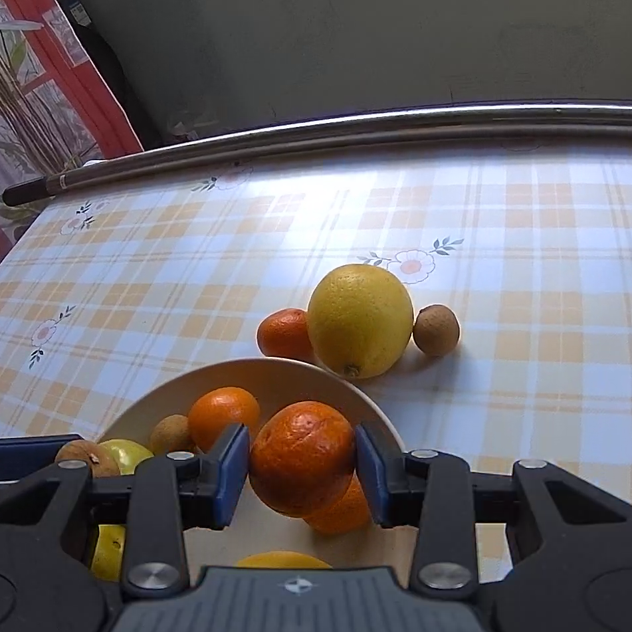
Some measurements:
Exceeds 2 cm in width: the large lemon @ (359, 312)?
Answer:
Yes.
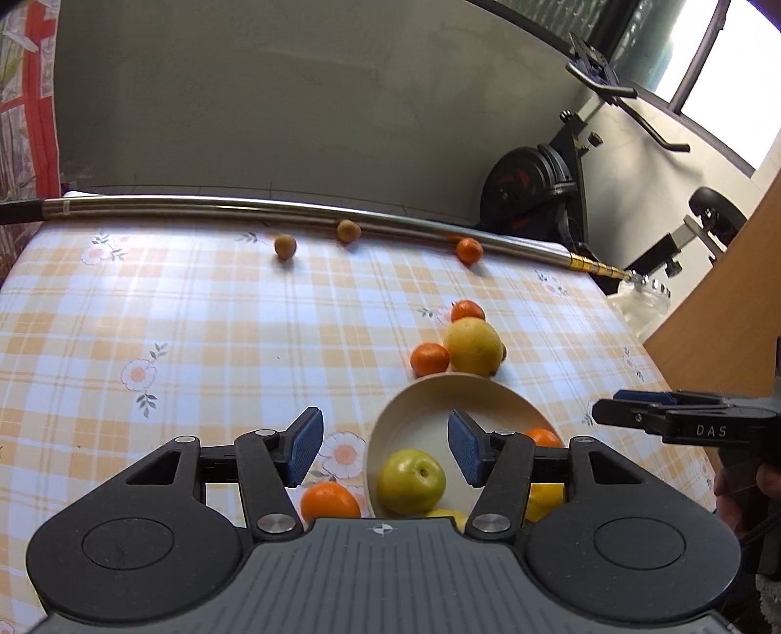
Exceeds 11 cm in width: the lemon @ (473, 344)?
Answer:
No.
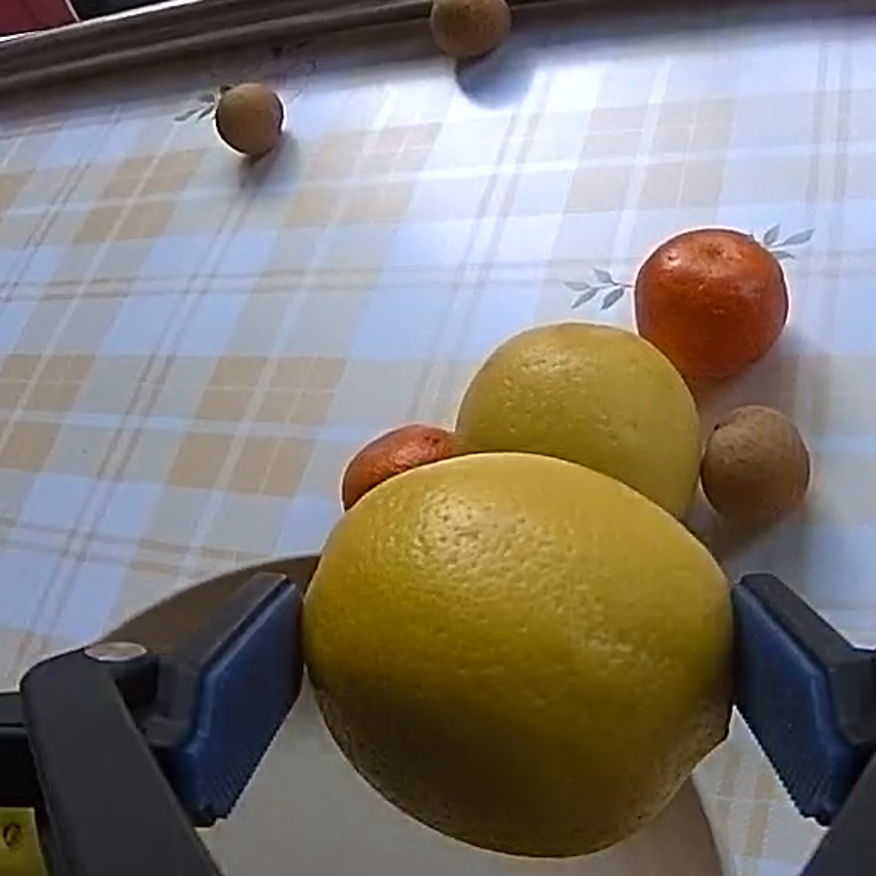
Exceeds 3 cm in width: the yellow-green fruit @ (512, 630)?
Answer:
Yes.
